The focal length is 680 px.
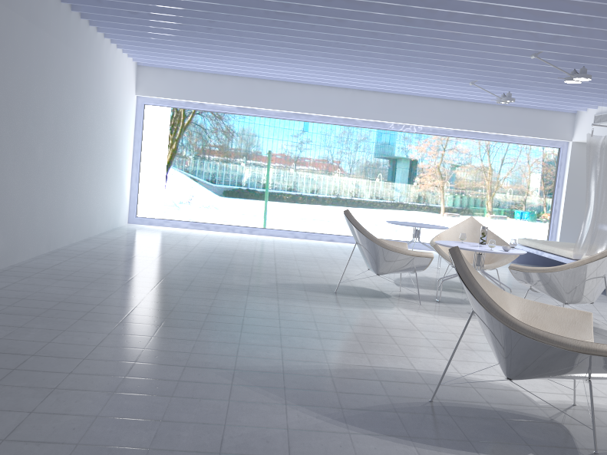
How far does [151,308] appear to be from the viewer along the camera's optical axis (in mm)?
4735

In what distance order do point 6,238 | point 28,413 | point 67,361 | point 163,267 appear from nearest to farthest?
point 28,413
point 67,361
point 6,238
point 163,267

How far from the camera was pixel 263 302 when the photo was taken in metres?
5.33

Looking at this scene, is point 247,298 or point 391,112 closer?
point 247,298

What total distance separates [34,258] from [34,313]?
7.62 feet

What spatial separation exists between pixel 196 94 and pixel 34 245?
4773mm

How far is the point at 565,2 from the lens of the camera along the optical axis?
17.1ft

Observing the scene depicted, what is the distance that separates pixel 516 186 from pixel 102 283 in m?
9.32

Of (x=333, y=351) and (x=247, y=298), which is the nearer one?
(x=333, y=351)

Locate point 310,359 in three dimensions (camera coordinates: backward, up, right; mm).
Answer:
(-3795, -739, 39)

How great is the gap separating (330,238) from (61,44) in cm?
547

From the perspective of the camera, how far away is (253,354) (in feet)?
12.4

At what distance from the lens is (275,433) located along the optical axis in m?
2.66

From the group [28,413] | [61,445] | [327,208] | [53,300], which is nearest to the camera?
[61,445]

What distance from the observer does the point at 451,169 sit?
12.7 metres

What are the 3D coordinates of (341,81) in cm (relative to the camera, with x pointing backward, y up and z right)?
(-1036, 221, 58)

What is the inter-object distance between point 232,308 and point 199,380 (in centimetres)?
178

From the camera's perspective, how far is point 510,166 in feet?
41.9

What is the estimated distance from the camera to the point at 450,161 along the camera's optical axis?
41.7 ft

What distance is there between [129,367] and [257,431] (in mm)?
960

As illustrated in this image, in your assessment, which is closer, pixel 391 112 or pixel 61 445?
pixel 61 445

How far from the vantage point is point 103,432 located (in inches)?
99.4

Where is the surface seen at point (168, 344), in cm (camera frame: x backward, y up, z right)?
(-385, -66, -76)
